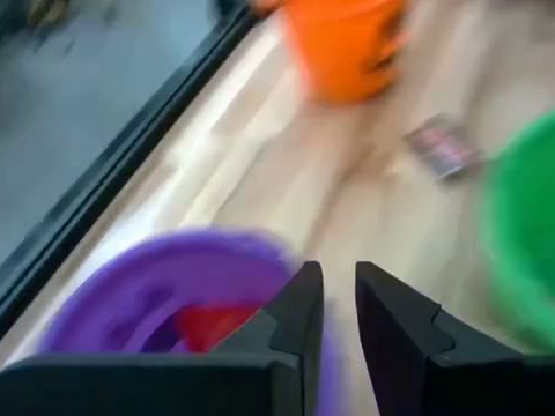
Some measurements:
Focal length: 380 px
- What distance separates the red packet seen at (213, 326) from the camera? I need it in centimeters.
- 28.4 centimeters
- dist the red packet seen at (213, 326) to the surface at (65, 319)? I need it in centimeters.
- 10.0 centimeters
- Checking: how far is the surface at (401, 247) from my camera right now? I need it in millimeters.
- 327 millimeters
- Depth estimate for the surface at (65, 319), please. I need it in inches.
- 8.6 inches
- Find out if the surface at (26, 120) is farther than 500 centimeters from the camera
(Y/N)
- N
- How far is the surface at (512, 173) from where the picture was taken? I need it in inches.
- 8.3 inches
